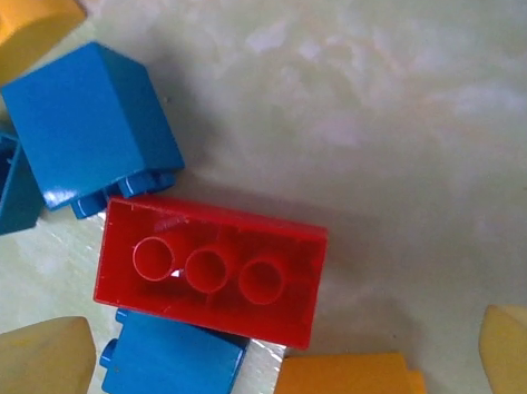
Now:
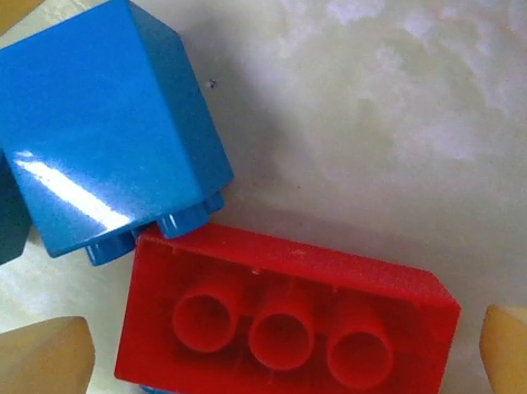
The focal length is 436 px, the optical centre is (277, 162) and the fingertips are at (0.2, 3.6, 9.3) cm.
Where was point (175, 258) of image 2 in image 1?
[133, 214]
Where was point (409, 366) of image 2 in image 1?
[297, 290]
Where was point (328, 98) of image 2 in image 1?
[249, 106]
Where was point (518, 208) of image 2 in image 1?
[393, 181]
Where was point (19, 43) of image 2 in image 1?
[30, 75]
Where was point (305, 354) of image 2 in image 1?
[224, 280]
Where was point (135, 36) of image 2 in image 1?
[102, 66]
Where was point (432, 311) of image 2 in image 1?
[309, 245]
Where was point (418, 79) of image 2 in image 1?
[311, 89]
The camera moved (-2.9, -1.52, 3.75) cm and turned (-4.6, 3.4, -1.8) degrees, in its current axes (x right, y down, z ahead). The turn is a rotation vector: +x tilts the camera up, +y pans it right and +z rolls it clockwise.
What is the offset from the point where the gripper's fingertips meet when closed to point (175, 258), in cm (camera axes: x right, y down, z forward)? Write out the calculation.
Match in image 1: (133, 214)
Lens distortion: small
Without the rotation = (133, 214) rotated by (4.6, -3.4, 1.8) degrees = (104, 174)
Shift in y = 174 - 258 = -84 px
Pixels from centre = 174 - 162 = 12 px
Depth = (focal length × move down - pixels from centre × move ahead) / shift = (436 × (-1.52) - 12 × 3.75) / (-84) = (-662.72 - 45) / (-84) = -707.72 / (-84) = 8.4 cm
Right of the camera = (x - centre x) × depth / focal length = (175 - 277) × 8.4 / 436 = -2.0 cm
Down from the camera = (y - centre y) × depth / focal length = (258 - 162) × 8.4 / 436 = 1.8 cm
Offset = (right, down, depth) - fingertips = (-2.0, 1.8, 8.4) - (0.2, 3.6, 9.3) = (-2.2, -1.8, -0.9) cm
Between the fingers? no
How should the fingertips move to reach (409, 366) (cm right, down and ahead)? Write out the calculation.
Match in image 1: (297, 290)
Lens distortion: small
Without the rotation = (297, 290) rotated by (4.6, -3.4, 1.8) degrees = (268, 253)
Shift in x = 268 - 409 = -141 px
Pixels from centre = 268 - 277 = -9 px
Depth = (focal length × move right - pixels from centre × move ahead) / shift = (436 × (-2.9) - (-9) × 3.75) / (-141) = (-1264.4 - (-33.75)) / (-141) = -1230.65 / (-141) = 8.7 cm
Right of the camera = (x - centre x) × depth / focal length = (409 - 277) × 8.7 / 436 = 2.6 cm
Down from the camera = (y - centre y) × depth / focal length = (366 - 162) × 8.7 / 436 = 4.1 cm
Offset = (right, down, depth) - fingertips = (2.6, 4.1, 8.7) - (0.2, 3.6, 9.3) = (2.4, 0.5, -0.6) cm
Between the fingers? maybe
